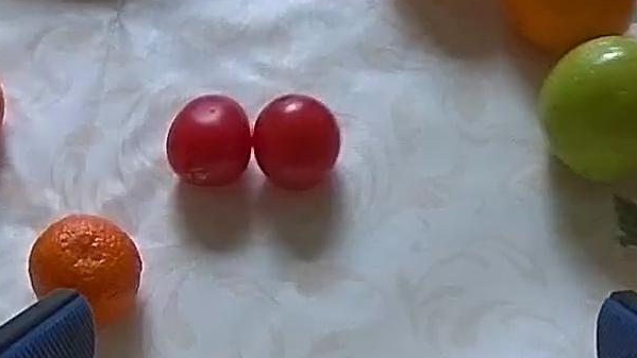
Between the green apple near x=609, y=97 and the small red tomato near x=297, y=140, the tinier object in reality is the small red tomato.
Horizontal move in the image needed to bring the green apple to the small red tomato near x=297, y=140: left.
